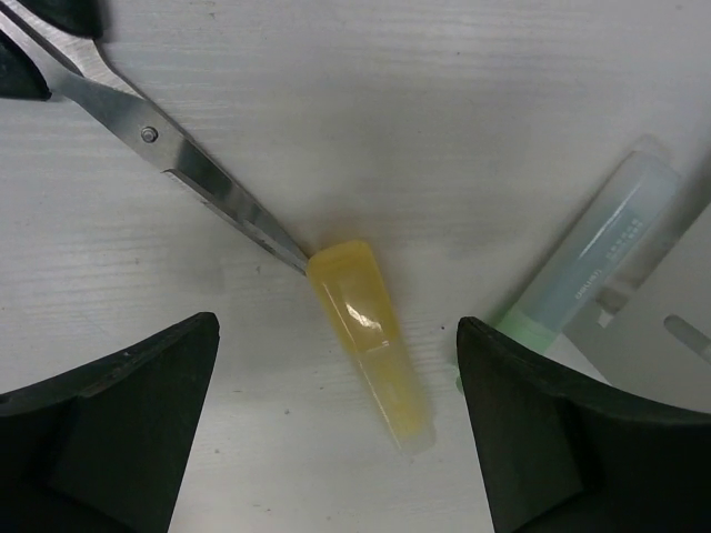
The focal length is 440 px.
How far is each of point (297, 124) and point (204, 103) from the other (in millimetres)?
28

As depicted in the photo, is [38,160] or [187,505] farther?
[187,505]

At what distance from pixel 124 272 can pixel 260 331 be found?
5.3cm

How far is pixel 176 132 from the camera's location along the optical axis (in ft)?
0.42

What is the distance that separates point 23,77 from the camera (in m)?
0.11

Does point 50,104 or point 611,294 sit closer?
point 50,104

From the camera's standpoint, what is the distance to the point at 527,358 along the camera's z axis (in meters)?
0.10

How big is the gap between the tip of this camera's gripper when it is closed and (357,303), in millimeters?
10

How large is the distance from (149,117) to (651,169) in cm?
16.8

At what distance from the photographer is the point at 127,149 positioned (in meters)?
0.13

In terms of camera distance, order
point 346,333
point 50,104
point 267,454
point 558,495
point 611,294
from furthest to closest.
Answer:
point 267,454
point 611,294
point 346,333
point 50,104
point 558,495

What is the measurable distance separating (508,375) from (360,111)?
3.52 inches

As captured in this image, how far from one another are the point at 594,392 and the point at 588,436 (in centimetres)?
1.8

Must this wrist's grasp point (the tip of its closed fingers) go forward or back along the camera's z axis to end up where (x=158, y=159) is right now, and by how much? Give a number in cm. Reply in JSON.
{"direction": "back", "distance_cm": 1.9}

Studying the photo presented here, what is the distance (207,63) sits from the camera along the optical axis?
4.84 inches

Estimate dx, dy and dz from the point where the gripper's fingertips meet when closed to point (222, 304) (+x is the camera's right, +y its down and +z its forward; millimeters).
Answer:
(-43, -5, 14)

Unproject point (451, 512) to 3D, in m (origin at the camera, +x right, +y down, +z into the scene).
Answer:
(0.060, 0.144, 0.259)

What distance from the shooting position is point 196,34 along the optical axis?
0.12 m

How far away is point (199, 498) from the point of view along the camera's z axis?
0.710ft

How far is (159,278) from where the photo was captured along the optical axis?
6.05 inches

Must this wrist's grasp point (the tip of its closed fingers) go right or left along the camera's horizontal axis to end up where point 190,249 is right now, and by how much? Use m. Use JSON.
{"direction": "left", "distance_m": 0.050}

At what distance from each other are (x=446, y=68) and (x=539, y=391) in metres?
0.10

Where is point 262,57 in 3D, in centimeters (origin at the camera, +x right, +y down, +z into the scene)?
(-2.5, -6.2, 12.4)

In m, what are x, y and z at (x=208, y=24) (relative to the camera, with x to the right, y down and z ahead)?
(-0.039, -0.068, 0.118)

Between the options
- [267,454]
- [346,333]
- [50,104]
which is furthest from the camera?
[267,454]

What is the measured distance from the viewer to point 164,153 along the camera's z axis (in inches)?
5.10

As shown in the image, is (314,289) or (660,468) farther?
(314,289)
